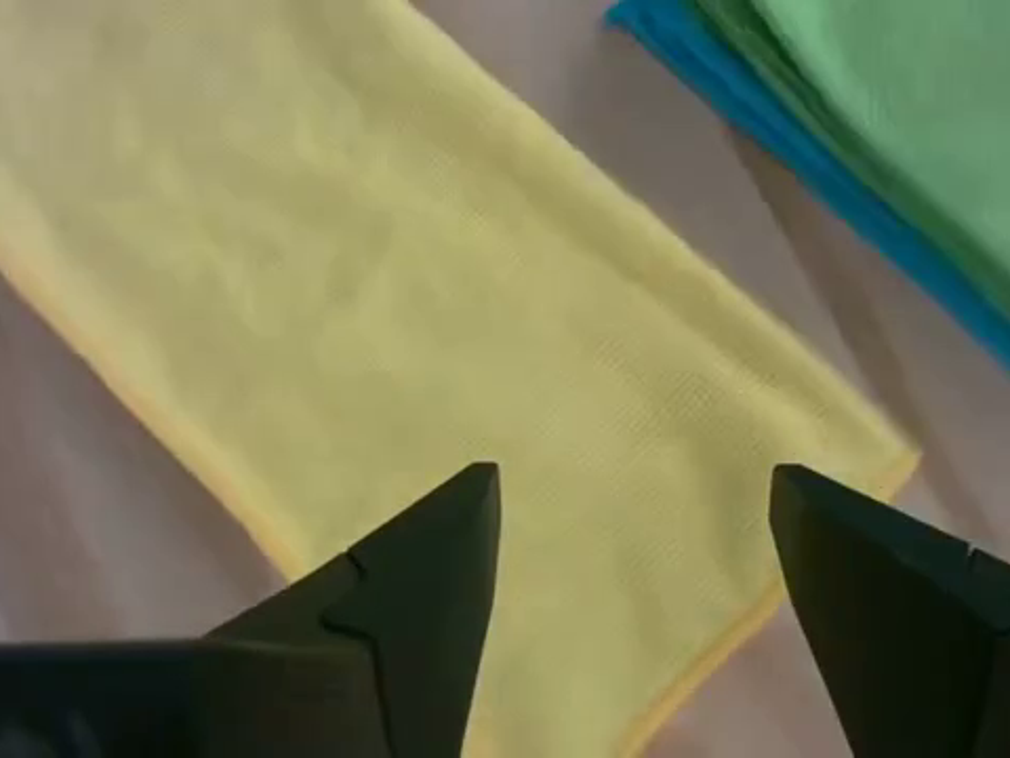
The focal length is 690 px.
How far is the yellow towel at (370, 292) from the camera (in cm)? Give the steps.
Actual size ≈ 14.4 cm
Edges: (197, 470), (538, 121)
Size in the image = sqrt((538 - 197)^2 + (470 - 121)^2) = 488 px
Distance = focal length * actual size / size in the image = 690 * 14.4 / 488 = 20.4 cm
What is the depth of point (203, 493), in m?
0.198
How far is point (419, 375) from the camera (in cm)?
20.0
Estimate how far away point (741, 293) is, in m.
0.200
